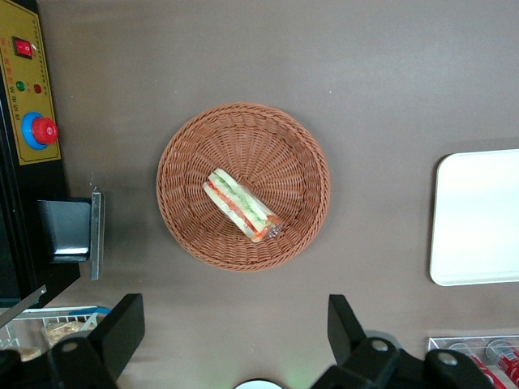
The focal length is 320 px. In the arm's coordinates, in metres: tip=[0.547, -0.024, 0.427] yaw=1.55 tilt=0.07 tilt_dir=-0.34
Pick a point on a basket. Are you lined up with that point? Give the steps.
Basket: at (253, 141)
Where the gripper would land: (258, 175)
Offset right in the picture ≈ -0.009 m
Offset up in the picture ≈ 0.060 m
Picture right, in the arm's axes = (cos(yaw), sin(yaw)) = (cos(1.55), sin(1.55)) = (0.021, 1.000)
Picture up, in the arm's axes = (-sin(yaw), cos(yaw)) = (-1.000, 0.021)
Move = offset right × picture right + offset up × picture up = -0.009 × (0.021, 1.000) + 0.060 × (-1.000, 0.021) = (-0.060, -0.008) m
Goal = tip + move = (0.547, -0.024) + (-0.060, -0.008) = (0.487, -0.032) m
Distance to move = √((-0.060)² + (-0.008)²) = 0.061 m
Lined up (within 0.02 m)? 0.061 ≥ 0.02, so no
